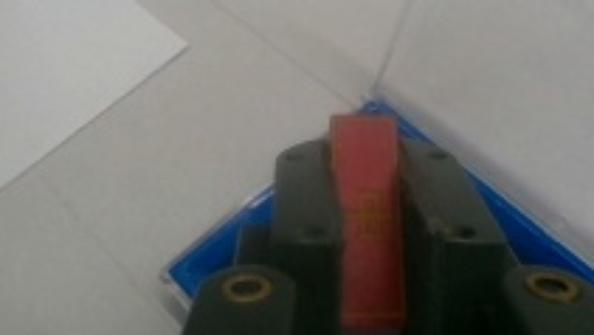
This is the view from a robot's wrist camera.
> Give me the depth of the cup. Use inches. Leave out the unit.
no cup visible
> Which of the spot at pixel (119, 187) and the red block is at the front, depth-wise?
red block
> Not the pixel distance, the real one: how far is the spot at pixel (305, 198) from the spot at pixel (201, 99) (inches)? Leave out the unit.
5.3
